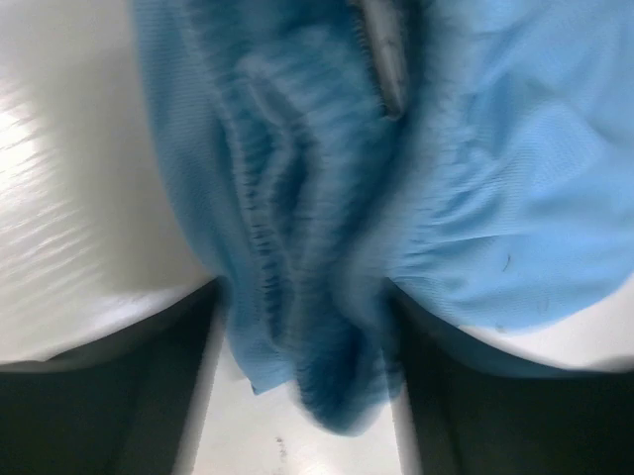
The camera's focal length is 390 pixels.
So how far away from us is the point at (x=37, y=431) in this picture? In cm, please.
Approximately 5.4 centimetres.
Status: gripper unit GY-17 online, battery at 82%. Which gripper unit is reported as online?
The gripper unit reported as online is GY-17.
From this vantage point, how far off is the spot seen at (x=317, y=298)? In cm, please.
13.2 centimetres, roughly.
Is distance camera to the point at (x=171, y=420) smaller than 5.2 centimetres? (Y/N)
N
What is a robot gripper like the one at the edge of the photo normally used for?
Grasping and holding objects
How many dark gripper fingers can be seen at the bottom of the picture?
There are two dark gripper fingers.
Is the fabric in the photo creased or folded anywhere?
Yes, the fabric has several folds and creases.
